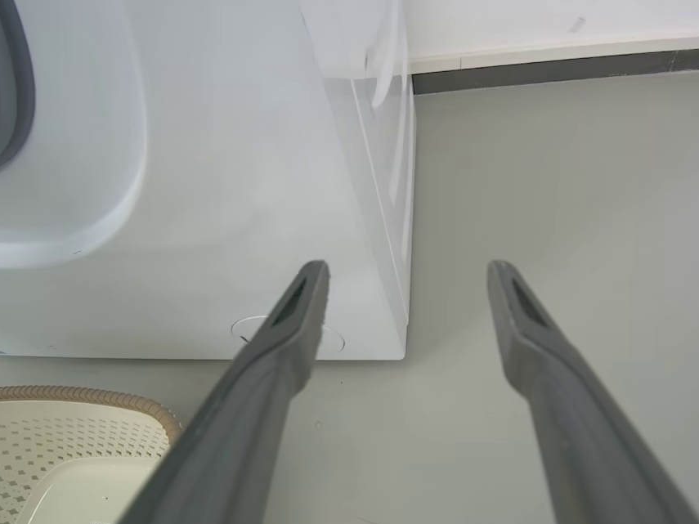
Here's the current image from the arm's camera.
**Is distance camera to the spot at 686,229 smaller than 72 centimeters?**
yep

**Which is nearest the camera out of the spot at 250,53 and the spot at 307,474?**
the spot at 250,53

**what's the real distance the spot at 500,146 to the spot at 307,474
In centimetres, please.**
about 56.8 centimeters

